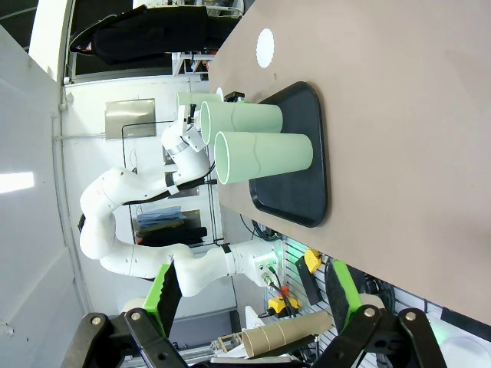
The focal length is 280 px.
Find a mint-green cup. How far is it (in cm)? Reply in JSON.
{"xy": [246, 156], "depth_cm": 42.5}
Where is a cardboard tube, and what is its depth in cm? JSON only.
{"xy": [268, 337], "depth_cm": 65.1}
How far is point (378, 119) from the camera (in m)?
0.33
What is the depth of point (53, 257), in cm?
289.8
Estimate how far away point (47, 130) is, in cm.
299.3
